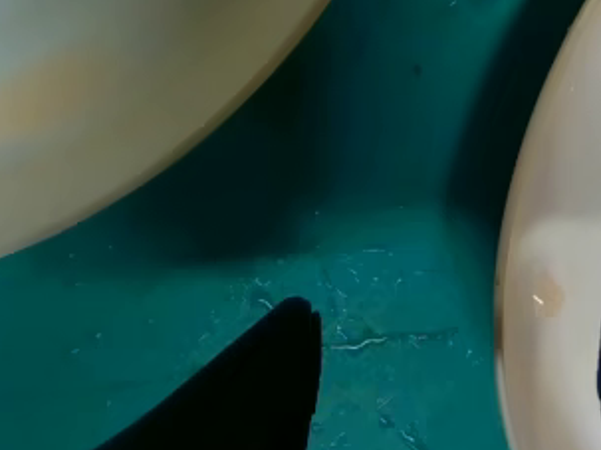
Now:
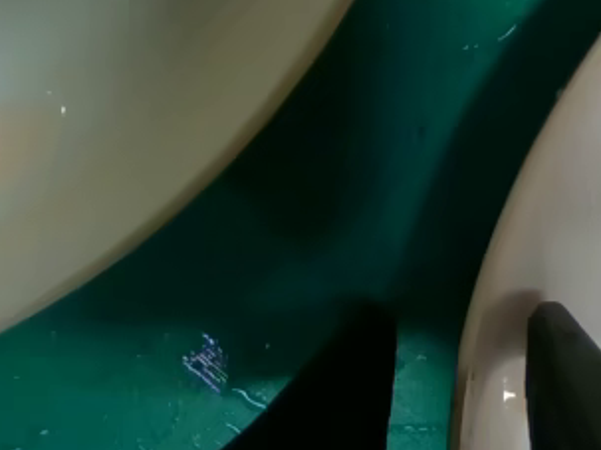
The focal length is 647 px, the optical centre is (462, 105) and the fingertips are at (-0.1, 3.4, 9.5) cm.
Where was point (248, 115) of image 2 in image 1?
[273, 53]
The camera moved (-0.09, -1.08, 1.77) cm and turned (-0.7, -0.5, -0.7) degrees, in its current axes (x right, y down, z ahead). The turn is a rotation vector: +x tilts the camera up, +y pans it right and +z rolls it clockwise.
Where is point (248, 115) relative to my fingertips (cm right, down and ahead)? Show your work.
Match in image 1: (273, 53)
Lens distortion: small
Corrected for the turn = (273, 53) rotated by (0.7, 0.5, 0.7) degrees = (280, 43)
Disparity in y = 43 − 115 = -72 px
Pixels from centre = 43 − 105 = -62 px
Depth = (focal length × move down − pixels from centre × move ahead) ÷ disparity = (647 × (-1.08) − (-62) × 1.77) ÷ (-72) = (-698.76 − (-109.74)) ÷ (-72) = -589.02 ÷ (-72) = 8.2 cm
Right of the camera = (x − centre x) × depth ÷ focal length = (248 − 462) × 8.2 ÷ 647 = -2.7 cm
Down from the camera = (y − centre y) × depth ÷ focal length = (115 − 105) × 8.2 ÷ 647 = 0.1 cm
From the fingertips = (right, down, depth) − fingertips = (-2.7, 0.1, 8.2) − (-0.1, 3.4, 9.5) = (-2.6, -3.3, -1.3) cm
Between the fingers? no
